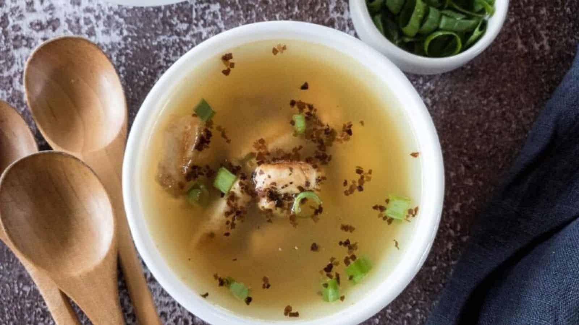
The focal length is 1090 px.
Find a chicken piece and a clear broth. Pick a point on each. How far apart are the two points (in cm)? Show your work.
Chicken piece: at (178, 152), depth: about 52.1 cm
Clear broth: at (278, 239), depth: about 52.6 cm
Gap in the image plane: about 6.4 cm
Depth gap = 52.6 - 52.1 = 0.5 cm
Total distance = sqrt(gap in the image plane^2 + depth gap^2) = sqrt(6.4^2 + 0.5^2) = 6.4 cm
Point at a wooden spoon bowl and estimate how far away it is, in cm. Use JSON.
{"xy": [75, 94], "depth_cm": 52.4}
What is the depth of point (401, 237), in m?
0.522
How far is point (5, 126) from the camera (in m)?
0.525
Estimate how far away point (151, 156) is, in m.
0.513
